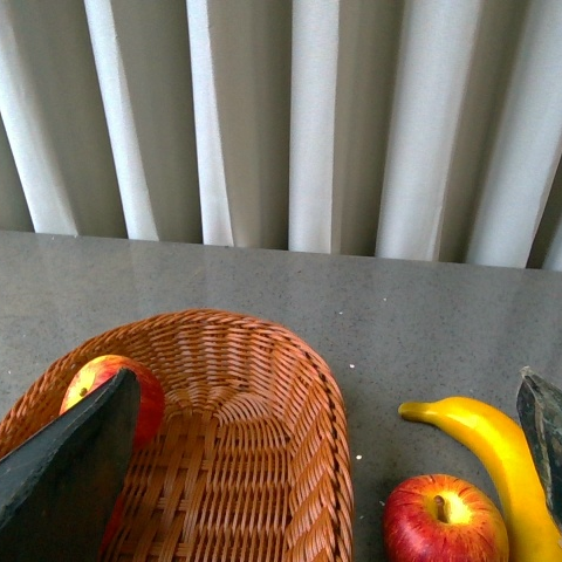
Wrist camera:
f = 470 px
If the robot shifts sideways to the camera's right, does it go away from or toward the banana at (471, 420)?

toward

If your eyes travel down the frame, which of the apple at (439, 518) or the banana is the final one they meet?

the apple

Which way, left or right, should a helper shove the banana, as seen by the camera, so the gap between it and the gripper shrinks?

left

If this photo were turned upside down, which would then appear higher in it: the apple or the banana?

the apple

